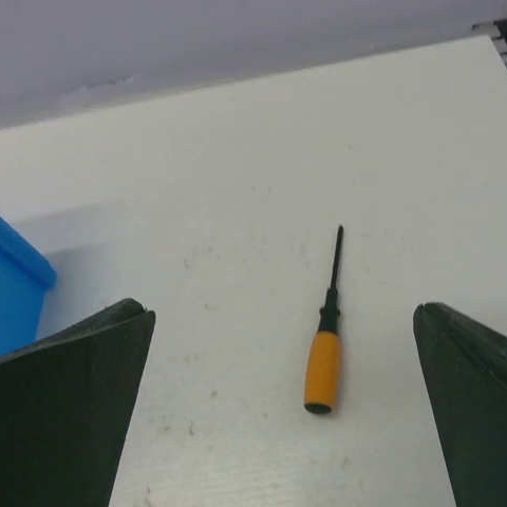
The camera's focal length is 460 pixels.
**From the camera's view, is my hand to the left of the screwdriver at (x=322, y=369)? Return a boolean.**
true

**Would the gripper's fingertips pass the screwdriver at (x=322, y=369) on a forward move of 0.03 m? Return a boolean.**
false

